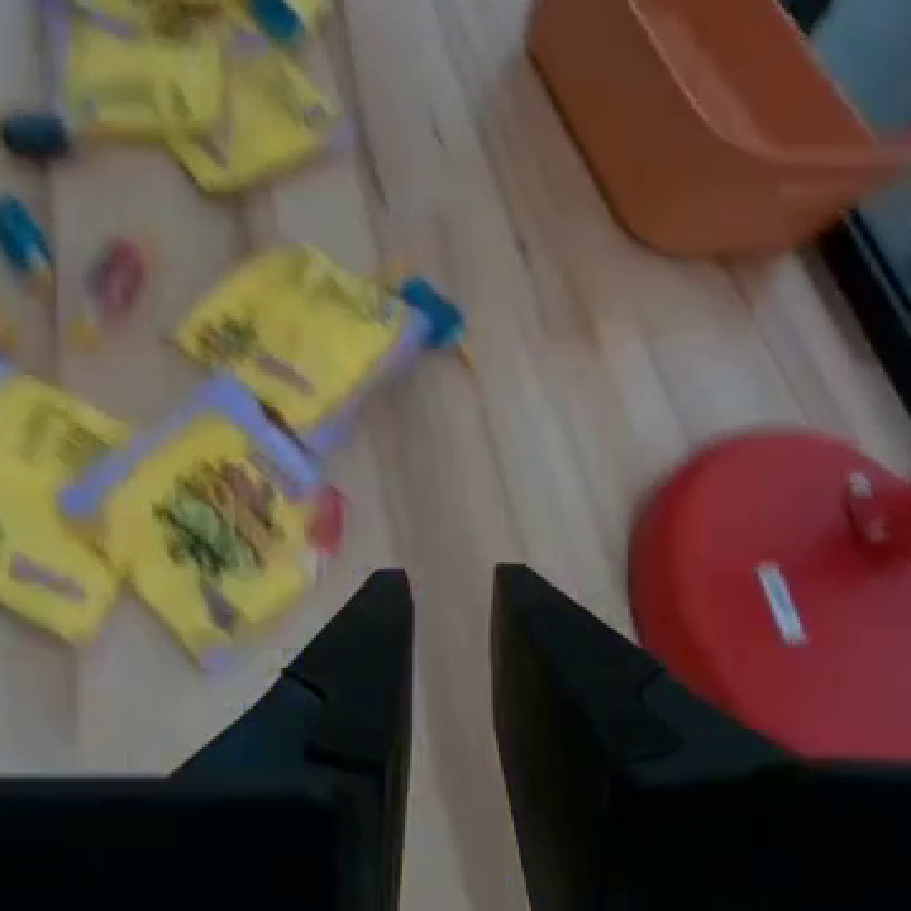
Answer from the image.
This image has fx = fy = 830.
Going by the picture from the wrist, should the gripper shift up or shift down to point at the yellow packet seen at (269, 137)?
A) down
B) up
-> B
What is the lateral distance, with direction, from the gripper tips to the yellow packet seen at (269, 137)?
A) left 48 mm
B) right 48 mm
-> A
How far is it, along the gripper's heading, from the fingertips to the yellow packet seen at (269, 137)?
A) 302 mm
B) 154 mm
C) 78 mm
-> A
